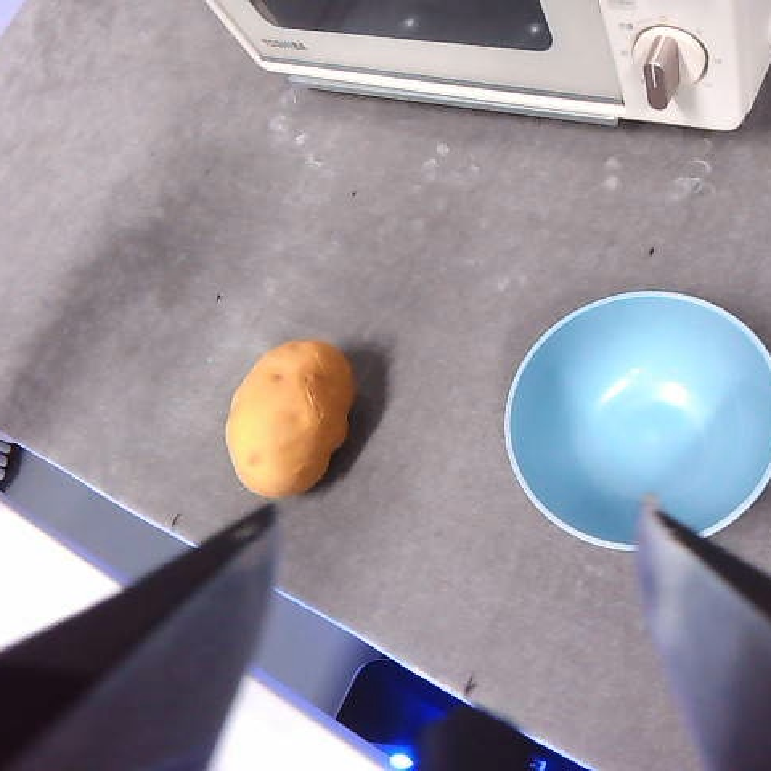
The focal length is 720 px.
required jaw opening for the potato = 2.6 inches.
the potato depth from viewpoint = 15.3 inches.
